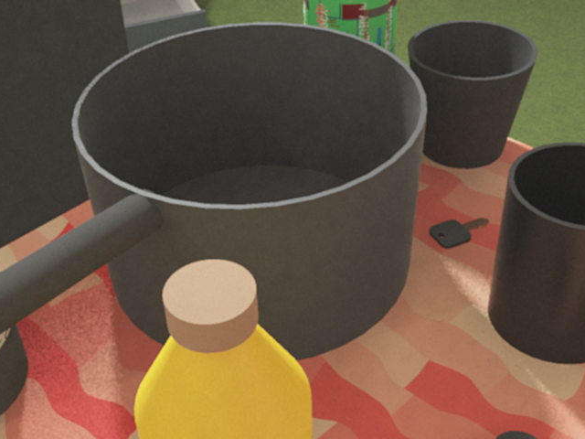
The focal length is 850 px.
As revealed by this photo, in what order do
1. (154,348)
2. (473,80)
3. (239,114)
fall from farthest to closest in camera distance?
1. (239,114)
2. (473,80)
3. (154,348)

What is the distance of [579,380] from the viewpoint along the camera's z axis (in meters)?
0.465

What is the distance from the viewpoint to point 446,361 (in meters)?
0.478

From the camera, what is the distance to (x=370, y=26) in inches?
23.09

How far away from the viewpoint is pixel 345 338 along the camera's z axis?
48.7 centimetres

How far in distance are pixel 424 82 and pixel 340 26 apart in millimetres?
69

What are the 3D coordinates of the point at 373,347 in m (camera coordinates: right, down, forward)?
(0.046, 0.073, 0.488)

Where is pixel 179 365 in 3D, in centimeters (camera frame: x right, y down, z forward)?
(-3.7, 4.8, 27.8)

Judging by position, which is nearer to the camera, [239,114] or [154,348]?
[154,348]

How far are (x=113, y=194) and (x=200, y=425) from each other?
18.5 centimetres

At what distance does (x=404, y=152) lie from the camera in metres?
0.438

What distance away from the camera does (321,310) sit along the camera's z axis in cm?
46.1

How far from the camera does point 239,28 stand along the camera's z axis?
559 millimetres

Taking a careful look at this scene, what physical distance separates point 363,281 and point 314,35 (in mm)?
179

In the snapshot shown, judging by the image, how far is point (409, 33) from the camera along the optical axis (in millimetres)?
2227

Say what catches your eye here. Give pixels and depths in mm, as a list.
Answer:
- pot (220, 149): 611 mm
- key (455, 231): 561 mm
- cup (465, 103): 576 mm

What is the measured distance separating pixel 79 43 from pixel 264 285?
61.4cm
